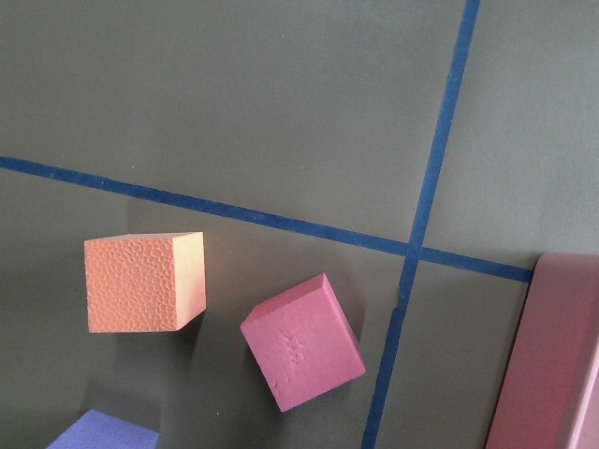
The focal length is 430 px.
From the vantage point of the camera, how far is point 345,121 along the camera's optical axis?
1.057 feet

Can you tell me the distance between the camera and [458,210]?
320mm

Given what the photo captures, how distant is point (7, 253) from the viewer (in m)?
0.346

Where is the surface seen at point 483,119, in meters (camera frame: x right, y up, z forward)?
(0.133, 0.076, 0.315)

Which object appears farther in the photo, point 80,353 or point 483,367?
point 80,353

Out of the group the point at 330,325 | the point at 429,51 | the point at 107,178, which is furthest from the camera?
the point at 107,178

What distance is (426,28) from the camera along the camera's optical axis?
315mm

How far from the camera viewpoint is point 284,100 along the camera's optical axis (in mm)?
325

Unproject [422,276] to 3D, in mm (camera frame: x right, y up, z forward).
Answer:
(91, -40, 324)

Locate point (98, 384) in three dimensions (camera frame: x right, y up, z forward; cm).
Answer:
(-16.2, -13.0, 34.6)

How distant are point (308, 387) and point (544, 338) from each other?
0.514 feet

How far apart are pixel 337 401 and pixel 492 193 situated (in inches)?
7.72

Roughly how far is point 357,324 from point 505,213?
0.447 ft

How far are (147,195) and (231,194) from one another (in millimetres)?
66

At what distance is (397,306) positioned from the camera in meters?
0.326

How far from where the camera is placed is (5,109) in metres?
0.341

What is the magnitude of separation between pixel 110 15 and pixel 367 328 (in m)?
0.310

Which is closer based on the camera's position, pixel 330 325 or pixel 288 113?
pixel 330 325

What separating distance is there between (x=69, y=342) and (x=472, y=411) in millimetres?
319

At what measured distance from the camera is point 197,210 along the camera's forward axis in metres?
0.334

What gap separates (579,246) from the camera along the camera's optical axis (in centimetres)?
31.5

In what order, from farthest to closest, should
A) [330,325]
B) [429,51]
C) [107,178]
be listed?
1. [107,178]
2. [429,51]
3. [330,325]
